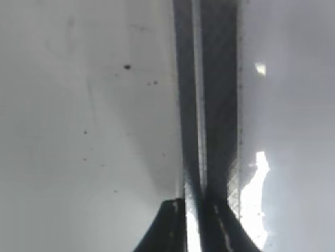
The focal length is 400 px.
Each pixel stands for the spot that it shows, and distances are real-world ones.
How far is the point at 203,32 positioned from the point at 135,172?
4.8 centimetres

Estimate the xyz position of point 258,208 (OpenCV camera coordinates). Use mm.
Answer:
(29, 26, 127)

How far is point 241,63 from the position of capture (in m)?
0.110

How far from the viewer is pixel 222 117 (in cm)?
11.7

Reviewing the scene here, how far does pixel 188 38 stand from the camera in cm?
10.9

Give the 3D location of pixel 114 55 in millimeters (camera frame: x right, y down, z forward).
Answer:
(-15, -20, 112)

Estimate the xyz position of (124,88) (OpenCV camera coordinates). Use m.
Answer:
(-0.012, -0.011, 0.116)

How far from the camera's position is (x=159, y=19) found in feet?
0.352

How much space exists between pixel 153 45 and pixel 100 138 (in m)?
0.033

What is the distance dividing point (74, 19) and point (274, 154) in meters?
0.070

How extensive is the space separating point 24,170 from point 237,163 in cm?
6.7

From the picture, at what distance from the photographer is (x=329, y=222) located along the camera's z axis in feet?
0.422

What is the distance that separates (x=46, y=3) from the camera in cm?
10.8

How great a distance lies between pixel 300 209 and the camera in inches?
4.99

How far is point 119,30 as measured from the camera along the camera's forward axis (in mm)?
109

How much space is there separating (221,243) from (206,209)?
0.020 m

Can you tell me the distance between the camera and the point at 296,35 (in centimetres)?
10.6

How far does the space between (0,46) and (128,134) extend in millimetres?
43
